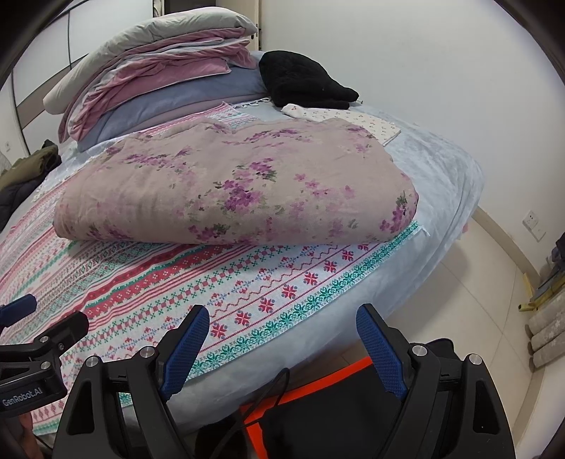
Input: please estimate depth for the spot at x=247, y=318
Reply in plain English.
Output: The depth is 23.2 cm.
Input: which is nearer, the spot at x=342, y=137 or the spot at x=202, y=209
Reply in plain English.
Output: Pretty sure it's the spot at x=202, y=209.
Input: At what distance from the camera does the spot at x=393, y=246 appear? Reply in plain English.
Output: The spot at x=393, y=246 sits about 30.2 cm away.
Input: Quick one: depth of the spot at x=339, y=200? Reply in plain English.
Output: 25.9 cm from the camera.
